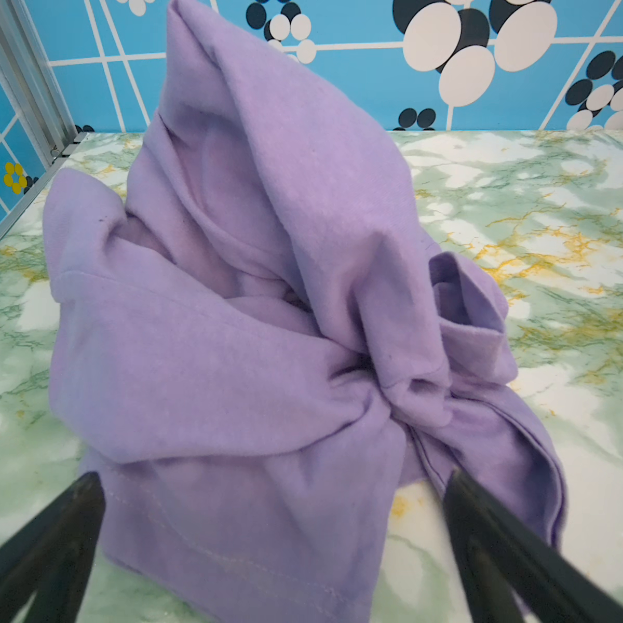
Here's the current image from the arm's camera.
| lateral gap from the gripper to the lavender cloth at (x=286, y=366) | 0.8cm right |
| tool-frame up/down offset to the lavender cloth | 0.9cm up |
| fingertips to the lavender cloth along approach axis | 3.9cm |
